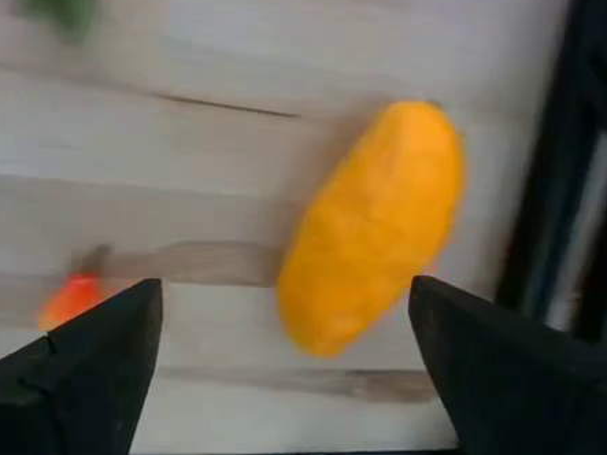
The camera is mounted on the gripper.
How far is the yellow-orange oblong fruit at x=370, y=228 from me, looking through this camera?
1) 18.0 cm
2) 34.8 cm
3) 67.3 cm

1

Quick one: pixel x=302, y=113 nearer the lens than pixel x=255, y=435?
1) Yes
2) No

1

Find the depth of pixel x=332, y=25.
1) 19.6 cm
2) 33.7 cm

1

